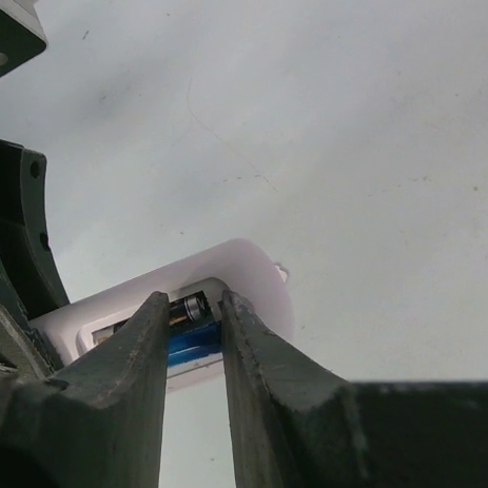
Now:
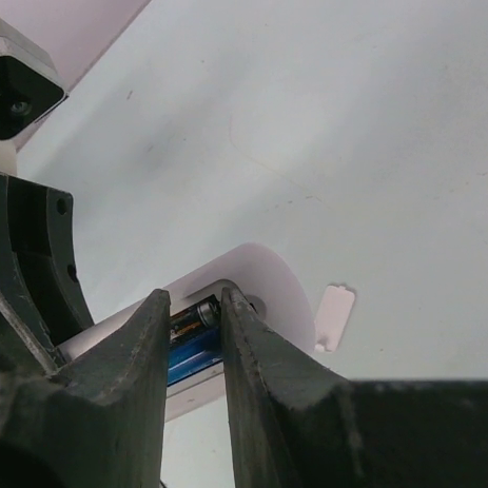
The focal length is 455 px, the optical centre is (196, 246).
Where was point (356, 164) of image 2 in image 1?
[306, 151]
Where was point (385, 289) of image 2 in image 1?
[314, 272]
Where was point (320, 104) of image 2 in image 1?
[281, 85]
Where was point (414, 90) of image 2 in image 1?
[369, 88]
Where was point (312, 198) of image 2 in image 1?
[260, 177]
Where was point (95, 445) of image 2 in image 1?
on the gripper
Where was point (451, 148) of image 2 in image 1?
[392, 150]
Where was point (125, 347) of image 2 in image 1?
on the gripper
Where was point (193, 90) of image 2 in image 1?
[155, 42]
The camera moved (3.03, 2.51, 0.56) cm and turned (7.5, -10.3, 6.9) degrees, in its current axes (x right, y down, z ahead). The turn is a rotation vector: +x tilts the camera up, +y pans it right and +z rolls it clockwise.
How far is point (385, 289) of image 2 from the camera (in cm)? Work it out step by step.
Same point in image 1: (314, 272)
Lens distortion: small
Without the rotation = (314, 272) rotated by (-7.5, 10.3, -6.9) degrees = (415, 316)
Parallax in x = 415 - 385 = 30 px
Pixels from centre = 415 - 196 = 219 px
Depth = (focal length · move right - pixels from centre · move ahead) / parallax = (455 · 3.03 - 219 · 0.56) / 30 = (1378.65 - 122.64) / 30 = 1256.01 / 30 = 41.9 cm
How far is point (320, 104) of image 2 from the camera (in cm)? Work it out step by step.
Same point in image 1: (281, 85)
Lens distortion: small
Without the rotation = (281, 85) rotated by (-7.5, 10.3, -6.9) degrees = (347, 130)
Parallax in x = 347 - 320 = 27 px
Pixels from centre = 347 - 196 = 151 px
Depth = (focal length · move right - pixels from centre · move ahead) / parallax = (455 · 3.03 - 151 · 0.56) / 27 = (1378.65 - 84.56) / 27 = 1294.09 / 27 = 47.9 cm
